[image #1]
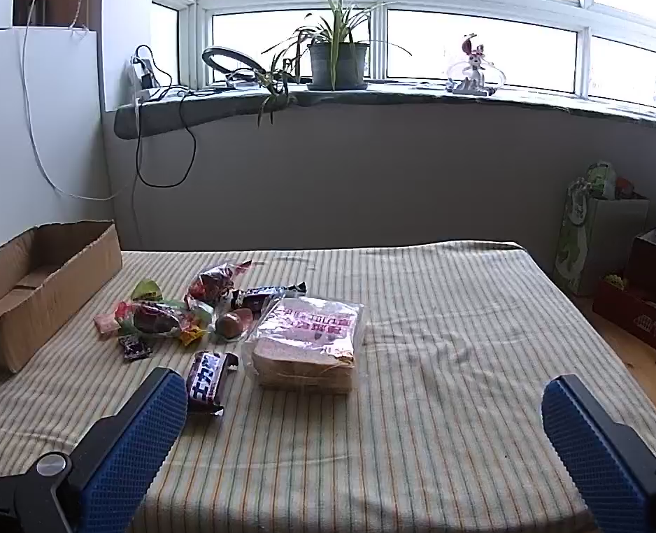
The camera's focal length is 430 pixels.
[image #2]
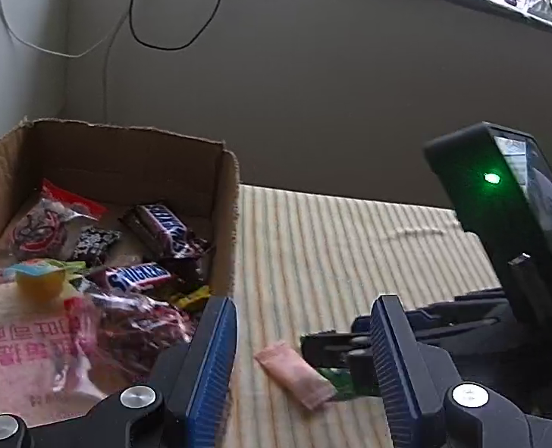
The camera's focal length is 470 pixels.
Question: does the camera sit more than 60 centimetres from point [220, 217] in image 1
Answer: yep

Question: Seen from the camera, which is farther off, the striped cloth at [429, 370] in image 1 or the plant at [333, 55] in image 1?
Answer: the plant

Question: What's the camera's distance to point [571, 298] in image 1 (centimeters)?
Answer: 88.7 centimetres

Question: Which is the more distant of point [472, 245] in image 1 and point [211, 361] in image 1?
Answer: point [472, 245] in image 1

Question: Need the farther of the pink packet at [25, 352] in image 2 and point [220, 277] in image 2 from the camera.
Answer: point [220, 277] in image 2

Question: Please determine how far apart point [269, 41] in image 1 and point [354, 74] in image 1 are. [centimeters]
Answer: 77.9 centimetres

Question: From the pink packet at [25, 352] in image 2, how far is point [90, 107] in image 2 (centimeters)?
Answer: 63.1 centimetres

